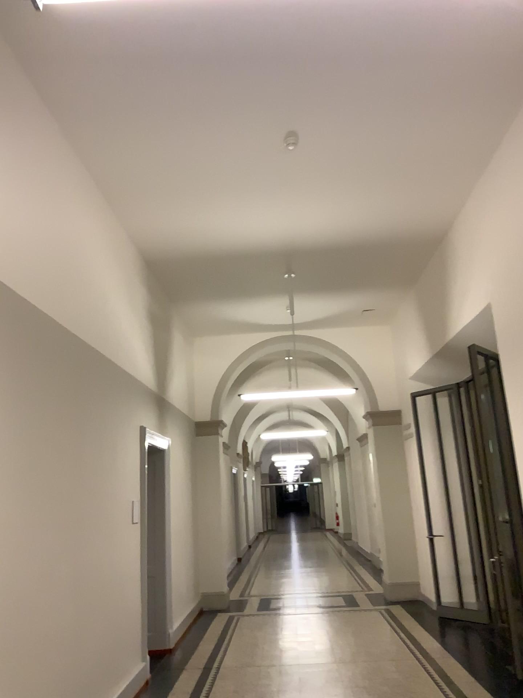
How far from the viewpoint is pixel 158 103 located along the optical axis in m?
4.19

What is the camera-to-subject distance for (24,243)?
362cm

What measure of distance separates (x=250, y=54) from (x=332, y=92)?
2.36 ft

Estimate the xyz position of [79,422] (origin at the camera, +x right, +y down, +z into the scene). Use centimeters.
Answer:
(-136, 61, 436)

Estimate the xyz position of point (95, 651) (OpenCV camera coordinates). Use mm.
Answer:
(-1247, 2343, 4383)

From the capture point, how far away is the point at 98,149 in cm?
470

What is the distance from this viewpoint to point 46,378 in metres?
3.82

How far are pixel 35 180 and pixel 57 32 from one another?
2.95 ft

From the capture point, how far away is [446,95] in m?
4.30

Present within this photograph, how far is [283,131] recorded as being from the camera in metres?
4.62

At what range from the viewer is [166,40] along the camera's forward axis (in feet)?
11.9

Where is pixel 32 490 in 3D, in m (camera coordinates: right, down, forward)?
(-1.36, 0.89, 3.47)

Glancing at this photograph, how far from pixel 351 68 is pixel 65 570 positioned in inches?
154

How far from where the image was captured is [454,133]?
4.77 meters

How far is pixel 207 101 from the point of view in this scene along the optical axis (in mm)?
4195
